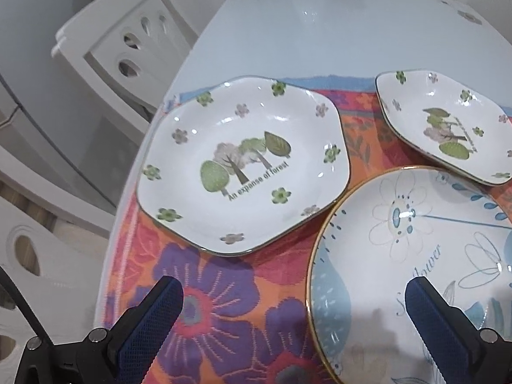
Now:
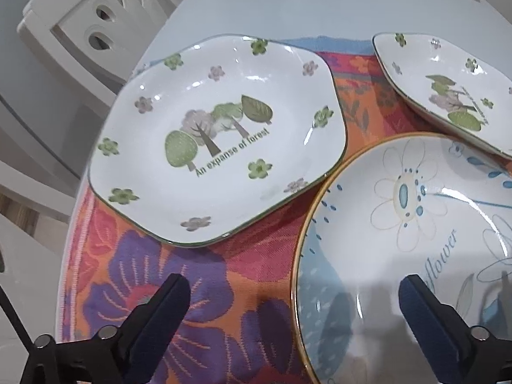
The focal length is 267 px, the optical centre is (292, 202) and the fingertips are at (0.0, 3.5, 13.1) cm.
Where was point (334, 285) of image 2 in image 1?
[339, 287]
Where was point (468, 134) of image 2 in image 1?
[451, 166]
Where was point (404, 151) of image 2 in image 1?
[397, 182]
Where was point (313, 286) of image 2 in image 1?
[322, 287]
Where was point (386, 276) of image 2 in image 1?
[381, 281]
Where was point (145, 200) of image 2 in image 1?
[186, 218]
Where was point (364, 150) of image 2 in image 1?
[364, 181]
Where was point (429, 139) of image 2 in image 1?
[418, 170]
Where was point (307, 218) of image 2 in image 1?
[318, 236]
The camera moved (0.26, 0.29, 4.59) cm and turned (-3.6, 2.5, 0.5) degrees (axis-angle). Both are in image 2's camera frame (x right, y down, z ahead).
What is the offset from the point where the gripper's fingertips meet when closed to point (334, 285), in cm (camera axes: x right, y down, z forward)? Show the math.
Same point in image 1: (339, 287)
Lens distortion: small
Corrected for the turn = (339, 287) rotated by (3.6, -2.5, -0.5) degrees = (327, 268)
Shift in y = 268 - 285 = -17 px
Pixels from centre = 268 - 202 = 66 px
Depth = (focal length * move down - pixels from centre * move ahead) / shift = (267 * 0.29 - 66 * 4.59) / (-17) = (77.43 - 302.94) / (-17) = -225.51 / (-17) = 13.3 cm
Right of the camera ~ 2.2 cm
Down from the camera ~ 4.3 cm
Offset = (right, down, depth) - fingertips = (2.2, 4.3, 13.3) - (0.0, 3.5, 13.1) = (2.2, 0.8, 0.2) cm
Between the fingers? maybe
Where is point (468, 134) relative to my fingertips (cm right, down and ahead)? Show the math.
Same point in image 1: (451, 166)
Lens distortion: too large to triangulate
Estimated depth ~ 15.1 cm
Right of the camera ~ 12.2 cm
Down from the camera ~ -4.7 cm
Offset = (right, down, depth) - fingertips = (12.2, -4.7, 15.1) - (0.0, 3.5, 13.1) = (12.2, -8.2, 2.0) cm
Between the fingers? no
